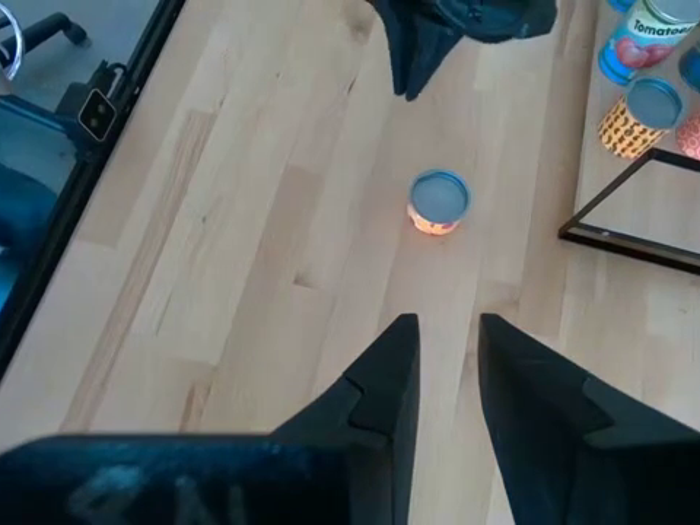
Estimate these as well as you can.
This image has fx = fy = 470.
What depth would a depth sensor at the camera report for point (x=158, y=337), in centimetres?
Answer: ~48.2 centimeters
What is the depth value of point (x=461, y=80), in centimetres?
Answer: ~57.7 centimeters
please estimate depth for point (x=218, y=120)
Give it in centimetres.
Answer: ~55.7 centimeters
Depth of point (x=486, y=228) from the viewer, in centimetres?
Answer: ~51.6 centimeters
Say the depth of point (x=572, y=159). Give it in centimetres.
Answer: ~54.3 centimeters
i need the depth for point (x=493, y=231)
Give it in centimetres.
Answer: ~51.5 centimeters
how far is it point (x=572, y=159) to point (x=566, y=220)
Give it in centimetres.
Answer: ~8.2 centimeters
